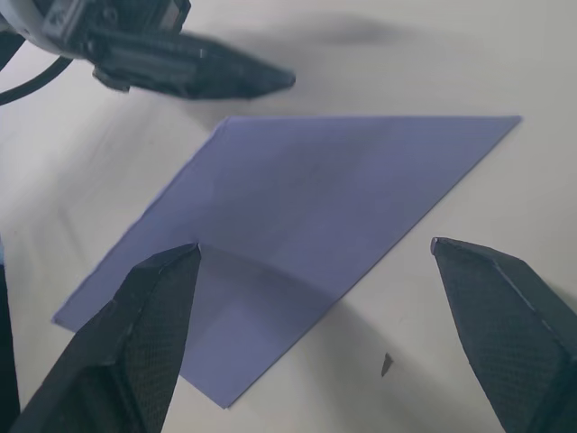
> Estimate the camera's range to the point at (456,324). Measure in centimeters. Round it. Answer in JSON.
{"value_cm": 9}
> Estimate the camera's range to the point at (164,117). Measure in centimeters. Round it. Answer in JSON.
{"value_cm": 25}
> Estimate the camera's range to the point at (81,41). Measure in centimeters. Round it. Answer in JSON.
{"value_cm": 14}
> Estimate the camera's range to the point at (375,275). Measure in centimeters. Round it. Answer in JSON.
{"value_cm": 12}
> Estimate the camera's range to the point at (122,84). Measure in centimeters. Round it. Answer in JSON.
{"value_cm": 15}
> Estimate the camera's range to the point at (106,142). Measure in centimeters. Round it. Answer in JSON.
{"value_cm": 28}
